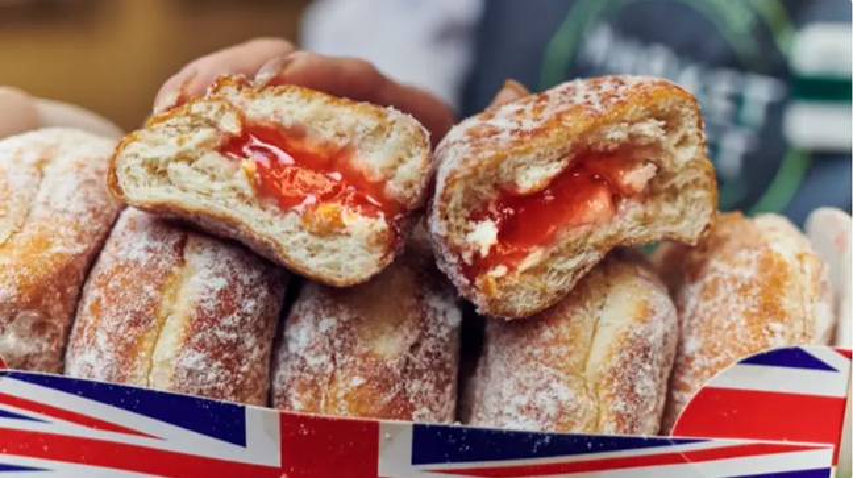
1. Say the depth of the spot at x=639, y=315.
0.432 m
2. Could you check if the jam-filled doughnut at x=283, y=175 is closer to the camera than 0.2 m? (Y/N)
N
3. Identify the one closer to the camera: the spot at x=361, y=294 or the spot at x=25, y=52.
The spot at x=361, y=294
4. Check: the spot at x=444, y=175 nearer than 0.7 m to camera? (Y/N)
Y
